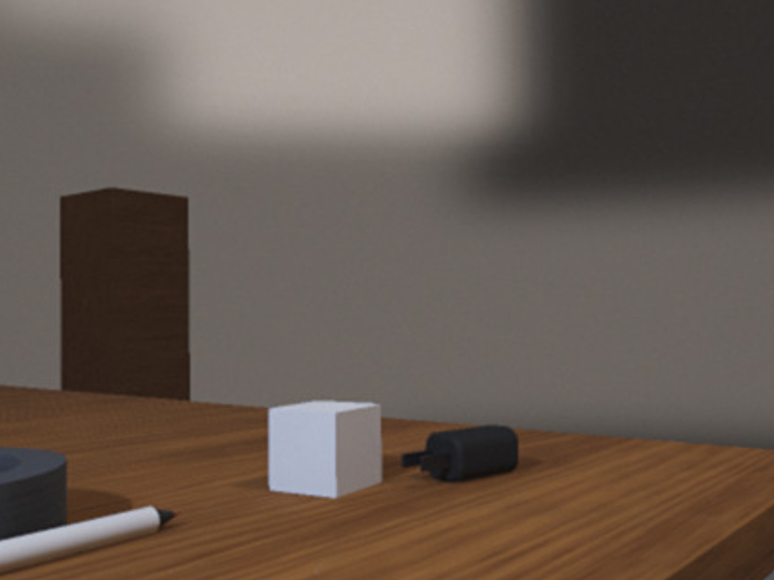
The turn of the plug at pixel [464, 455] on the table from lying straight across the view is 39 deg.
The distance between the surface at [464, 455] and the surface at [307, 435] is 7 centimeters.
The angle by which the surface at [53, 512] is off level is 90 deg.
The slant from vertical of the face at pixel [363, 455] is 0 deg.
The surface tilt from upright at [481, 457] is 0 deg.
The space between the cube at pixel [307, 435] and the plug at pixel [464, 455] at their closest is 1 centimeter.
